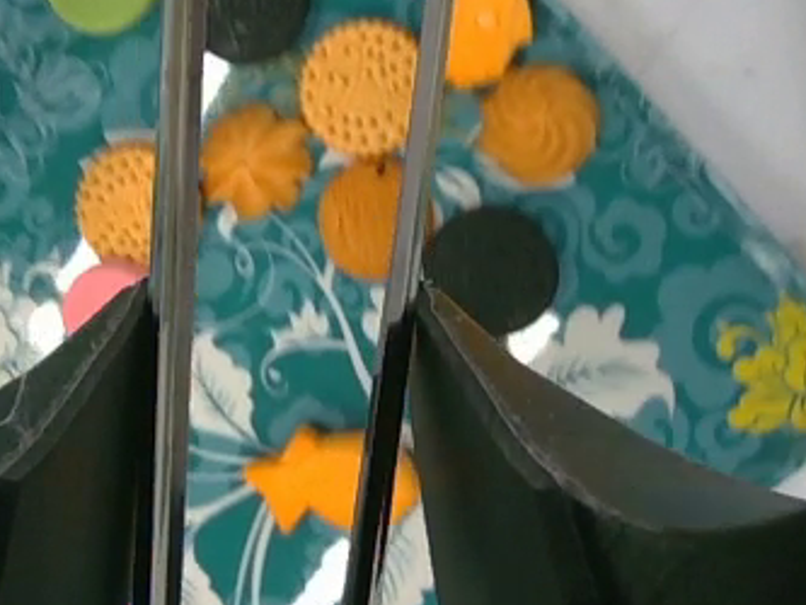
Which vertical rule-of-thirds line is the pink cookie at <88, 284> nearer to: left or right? Left.
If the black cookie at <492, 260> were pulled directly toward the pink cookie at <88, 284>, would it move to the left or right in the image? Left.
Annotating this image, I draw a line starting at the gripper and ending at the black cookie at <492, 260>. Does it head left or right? Right.
